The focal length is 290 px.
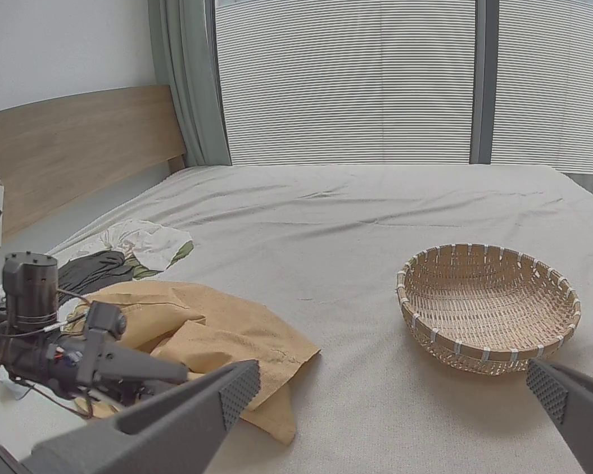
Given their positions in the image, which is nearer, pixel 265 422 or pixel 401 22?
pixel 265 422

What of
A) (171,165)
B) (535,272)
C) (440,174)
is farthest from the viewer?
(171,165)

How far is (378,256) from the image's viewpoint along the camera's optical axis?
2.037 ft

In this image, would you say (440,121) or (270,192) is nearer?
(270,192)

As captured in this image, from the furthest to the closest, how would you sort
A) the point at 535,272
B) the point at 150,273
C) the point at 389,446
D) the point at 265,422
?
the point at 150,273 → the point at 535,272 → the point at 265,422 → the point at 389,446

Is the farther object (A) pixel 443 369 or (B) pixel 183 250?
(B) pixel 183 250

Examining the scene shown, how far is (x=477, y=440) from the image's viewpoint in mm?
243

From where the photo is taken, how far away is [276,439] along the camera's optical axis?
1.018ft

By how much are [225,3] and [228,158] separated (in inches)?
34.08

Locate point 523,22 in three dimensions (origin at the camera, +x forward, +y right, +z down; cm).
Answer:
(82.7, 93.6, -98.1)

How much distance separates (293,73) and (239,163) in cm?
59.4

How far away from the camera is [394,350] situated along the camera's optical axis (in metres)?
0.391

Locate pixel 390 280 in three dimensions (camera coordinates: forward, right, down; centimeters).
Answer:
(53.7, 17.6, 8.5)

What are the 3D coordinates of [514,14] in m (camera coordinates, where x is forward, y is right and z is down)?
(0.831, 0.889, -1.009)

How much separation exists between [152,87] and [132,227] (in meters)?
0.974

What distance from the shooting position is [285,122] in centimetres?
153.5

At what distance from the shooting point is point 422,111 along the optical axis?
1.280 meters

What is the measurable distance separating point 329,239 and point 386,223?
0.162 metres

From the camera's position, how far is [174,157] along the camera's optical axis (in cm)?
166.8

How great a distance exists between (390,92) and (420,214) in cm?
84.8

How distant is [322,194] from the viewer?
1.032 metres

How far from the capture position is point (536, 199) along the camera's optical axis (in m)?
0.739

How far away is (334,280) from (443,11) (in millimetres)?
1374
